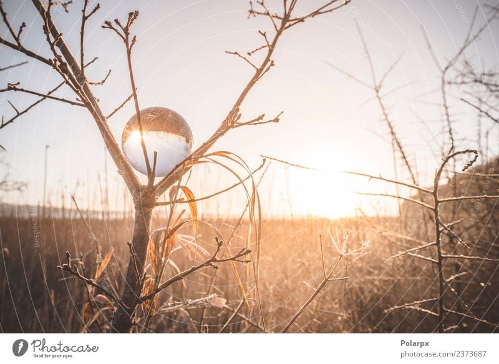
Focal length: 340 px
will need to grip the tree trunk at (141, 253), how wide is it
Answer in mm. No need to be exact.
18 millimeters.
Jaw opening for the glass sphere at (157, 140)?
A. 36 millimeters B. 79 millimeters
B. 79 millimeters
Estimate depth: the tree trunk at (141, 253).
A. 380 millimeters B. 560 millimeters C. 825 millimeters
A. 380 millimeters
